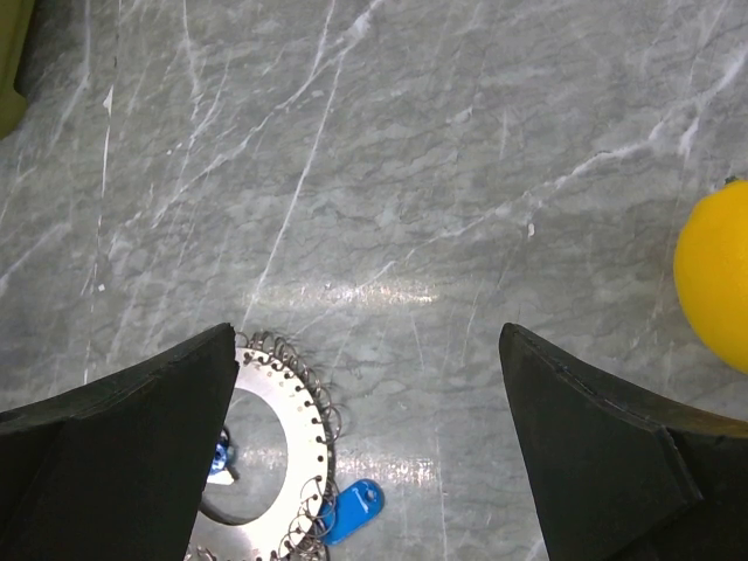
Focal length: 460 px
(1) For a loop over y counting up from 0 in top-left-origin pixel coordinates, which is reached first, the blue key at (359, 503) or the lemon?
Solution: The lemon
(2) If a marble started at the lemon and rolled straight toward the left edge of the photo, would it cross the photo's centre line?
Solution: Yes
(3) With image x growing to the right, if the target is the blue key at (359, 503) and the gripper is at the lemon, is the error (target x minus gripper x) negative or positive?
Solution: Negative
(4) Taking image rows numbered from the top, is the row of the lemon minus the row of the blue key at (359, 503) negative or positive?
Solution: Negative
